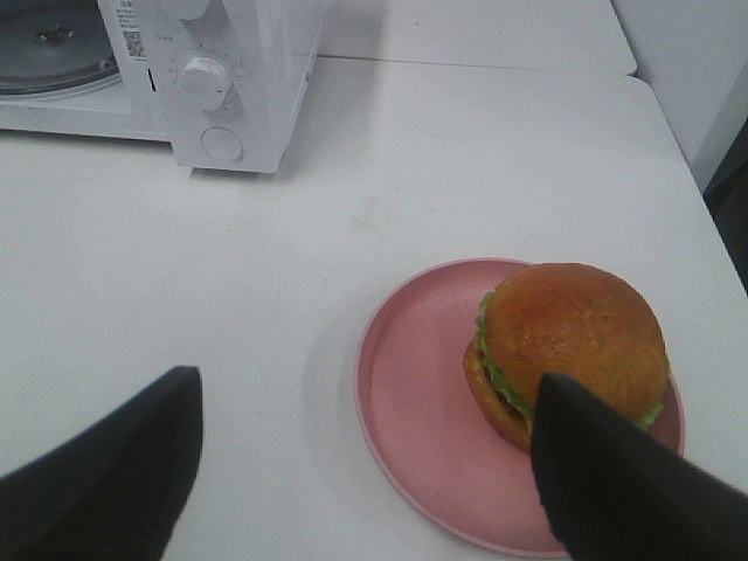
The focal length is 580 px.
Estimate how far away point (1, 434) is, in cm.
36.9
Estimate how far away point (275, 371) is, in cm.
40.1
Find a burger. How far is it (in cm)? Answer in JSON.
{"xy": [566, 332], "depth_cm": 30.2}
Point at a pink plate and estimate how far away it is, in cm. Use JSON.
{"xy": [416, 386], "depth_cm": 38.4}
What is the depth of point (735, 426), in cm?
38.0
